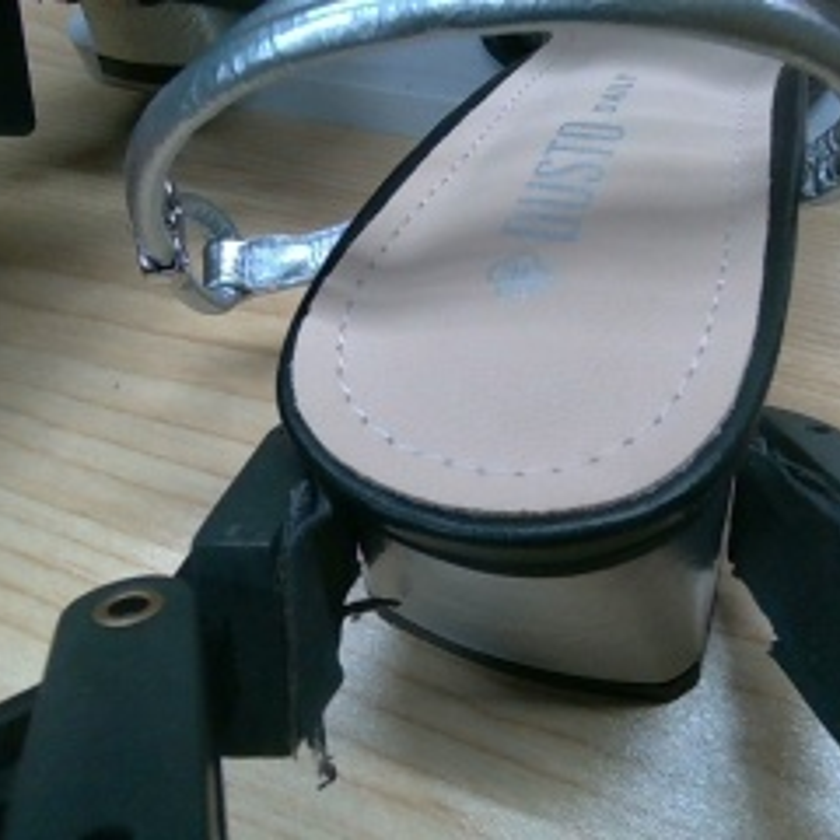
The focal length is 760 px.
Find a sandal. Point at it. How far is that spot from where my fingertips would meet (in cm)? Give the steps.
Where the fingertips would meet: pixel (541, 463), depth ≈ 11.2 cm
Sandal: pixel (537, 334), depth ≈ 8.0 cm
Ahead = object depth − fingertip depth = 8.0 − 11.2 = -3.2 cm
Right of the fingertips ≈ -0.3 cm
Down from the fingertips ≈ -1.5 cm
Straight-line distance = √(ahead² + right² + down²) = √((-3.2)² + (-0.3)² + (-1.5)²) = 3.5 cm
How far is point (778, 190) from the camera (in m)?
0.085
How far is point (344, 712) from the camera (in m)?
0.111
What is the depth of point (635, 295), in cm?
8.0
